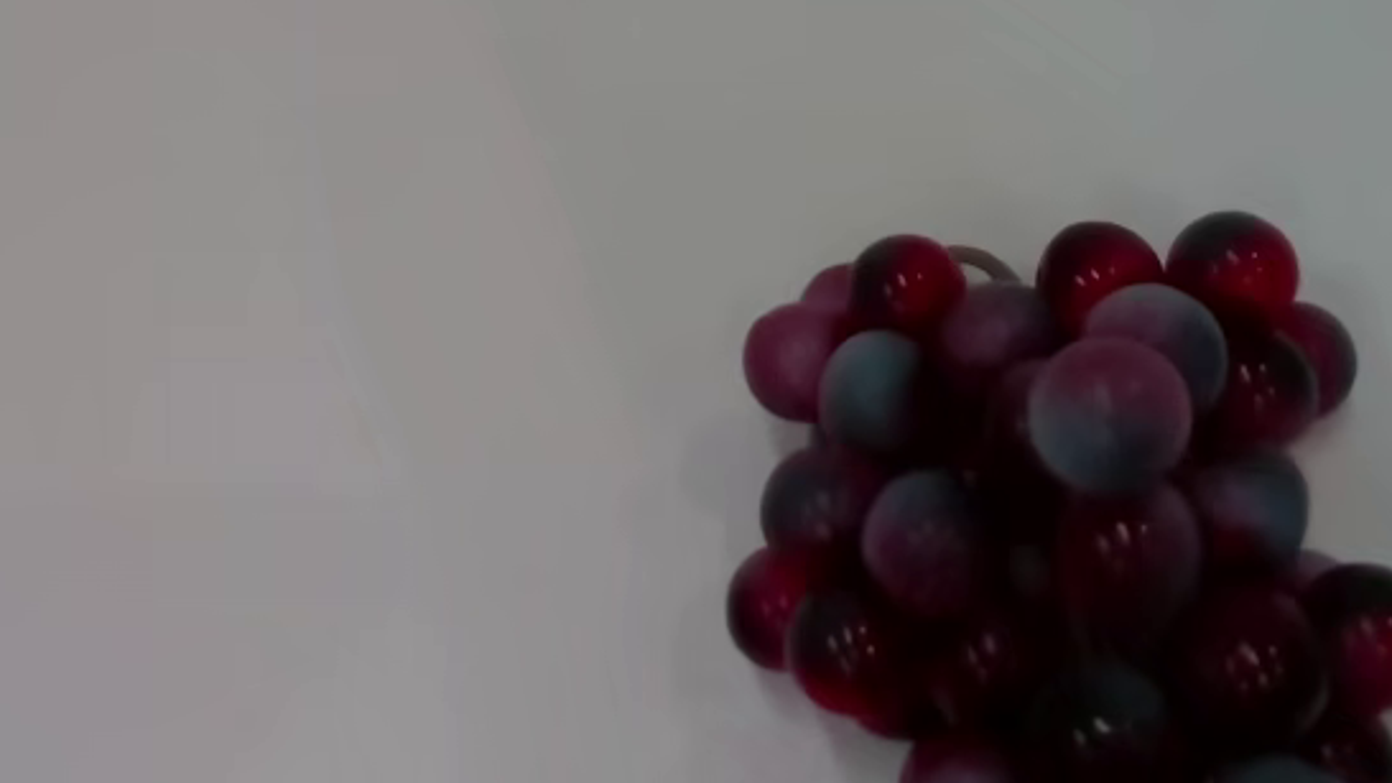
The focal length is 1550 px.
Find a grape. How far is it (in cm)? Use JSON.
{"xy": [1107, 406], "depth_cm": 19.2}
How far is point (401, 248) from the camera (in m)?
0.30
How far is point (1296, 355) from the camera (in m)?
0.23
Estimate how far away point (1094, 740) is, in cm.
19.9
